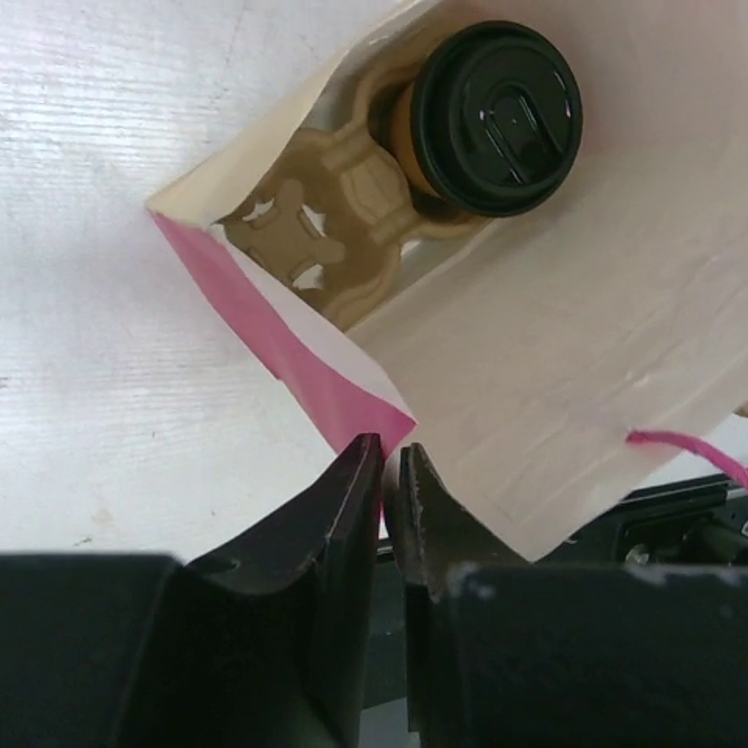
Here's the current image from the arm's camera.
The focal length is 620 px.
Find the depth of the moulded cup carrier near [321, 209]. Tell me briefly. It's roughly 32.6 centimetres from the lens.
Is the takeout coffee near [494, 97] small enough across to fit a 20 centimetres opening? yes
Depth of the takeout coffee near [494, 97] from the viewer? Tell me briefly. Looks like 27.7 centimetres.
